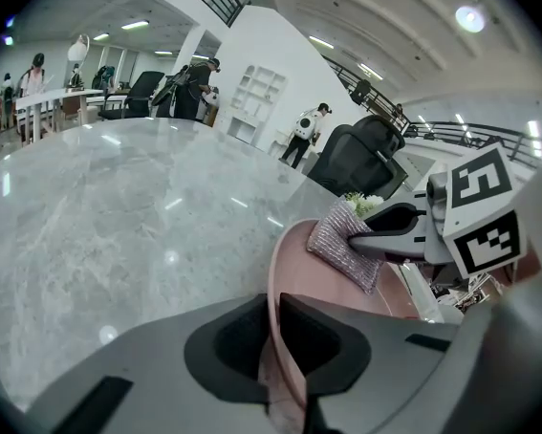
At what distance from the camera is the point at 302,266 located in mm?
153

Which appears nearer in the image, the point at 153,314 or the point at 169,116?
the point at 153,314

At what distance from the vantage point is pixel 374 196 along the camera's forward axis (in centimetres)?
38.9

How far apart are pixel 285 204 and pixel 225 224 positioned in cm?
13.8

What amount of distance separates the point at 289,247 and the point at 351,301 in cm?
10.9

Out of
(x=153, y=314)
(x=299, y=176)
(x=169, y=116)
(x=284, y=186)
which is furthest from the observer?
(x=169, y=116)

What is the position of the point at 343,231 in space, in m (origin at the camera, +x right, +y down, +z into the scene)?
(0.101, 0.020, 0.187)

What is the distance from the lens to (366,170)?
0.69m

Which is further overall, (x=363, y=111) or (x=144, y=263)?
(x=363, y=111)

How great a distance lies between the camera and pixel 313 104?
105.01 inches

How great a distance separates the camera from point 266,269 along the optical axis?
138 mm

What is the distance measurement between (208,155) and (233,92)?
375.5cm

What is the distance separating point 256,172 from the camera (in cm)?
32.7

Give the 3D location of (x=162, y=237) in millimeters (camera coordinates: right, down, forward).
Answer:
(-95, 17, 109)

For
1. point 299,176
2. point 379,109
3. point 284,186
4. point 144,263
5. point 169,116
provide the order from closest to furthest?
point 144,263
point 284,186
point 299,176
point 169,116
point 379,109

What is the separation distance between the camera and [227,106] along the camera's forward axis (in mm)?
2795

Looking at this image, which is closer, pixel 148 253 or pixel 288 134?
pixel 148 253

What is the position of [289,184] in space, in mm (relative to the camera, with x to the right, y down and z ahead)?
(47, -83, 365)

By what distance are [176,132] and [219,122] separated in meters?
3.41

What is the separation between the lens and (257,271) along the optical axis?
0.429 feet

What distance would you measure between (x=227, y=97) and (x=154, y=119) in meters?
3.54

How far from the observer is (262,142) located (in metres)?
3.19

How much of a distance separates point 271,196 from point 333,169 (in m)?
0.61
